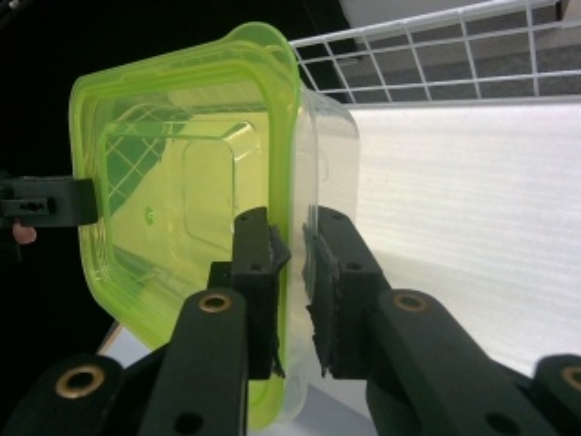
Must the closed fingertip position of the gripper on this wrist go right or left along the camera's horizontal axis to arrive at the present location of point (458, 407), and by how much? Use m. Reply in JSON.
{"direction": "right", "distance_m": 0.021}

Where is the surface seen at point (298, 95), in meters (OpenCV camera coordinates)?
(0.002, -0.029, 0.093)

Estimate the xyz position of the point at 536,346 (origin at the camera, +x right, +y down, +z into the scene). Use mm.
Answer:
(179, 94, 305)

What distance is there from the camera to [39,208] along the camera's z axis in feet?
0.614

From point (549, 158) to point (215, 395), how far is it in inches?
16.61

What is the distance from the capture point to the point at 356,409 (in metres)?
0.340

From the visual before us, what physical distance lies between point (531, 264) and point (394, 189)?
15.3cm

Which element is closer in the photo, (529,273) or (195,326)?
(195,326)

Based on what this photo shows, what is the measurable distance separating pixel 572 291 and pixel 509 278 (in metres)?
0.041

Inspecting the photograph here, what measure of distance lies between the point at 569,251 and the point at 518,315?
66mm

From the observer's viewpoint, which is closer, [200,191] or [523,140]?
[200,191]

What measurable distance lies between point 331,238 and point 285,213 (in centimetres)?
1.4

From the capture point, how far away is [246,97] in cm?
16.6

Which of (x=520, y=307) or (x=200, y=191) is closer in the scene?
(x=200, y=191)

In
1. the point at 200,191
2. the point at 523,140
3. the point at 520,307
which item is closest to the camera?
the point at 200,191

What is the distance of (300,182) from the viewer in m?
0.096

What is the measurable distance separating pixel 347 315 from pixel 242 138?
4.75 inches

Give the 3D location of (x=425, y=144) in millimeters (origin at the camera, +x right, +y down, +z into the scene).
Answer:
(153, -84, 464)

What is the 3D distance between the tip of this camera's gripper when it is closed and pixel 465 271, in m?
0.295

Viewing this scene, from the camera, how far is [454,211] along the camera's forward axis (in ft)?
1.308

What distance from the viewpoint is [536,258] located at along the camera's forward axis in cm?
33.9

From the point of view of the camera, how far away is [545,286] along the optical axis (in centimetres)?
32.5

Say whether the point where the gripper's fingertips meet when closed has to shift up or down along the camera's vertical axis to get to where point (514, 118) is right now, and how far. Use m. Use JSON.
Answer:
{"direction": "up", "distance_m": 0.108}

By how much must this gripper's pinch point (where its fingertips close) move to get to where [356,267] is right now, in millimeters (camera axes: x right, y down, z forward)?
(14, 3, -36)

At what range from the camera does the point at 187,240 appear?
205mm

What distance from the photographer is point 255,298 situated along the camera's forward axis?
75 millimetres

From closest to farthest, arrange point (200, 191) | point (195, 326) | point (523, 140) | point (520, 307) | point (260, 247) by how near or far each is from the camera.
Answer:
point (195, 326) → point (260, 247) → point (200, 191) → point (520, 307) → point (523, 140)
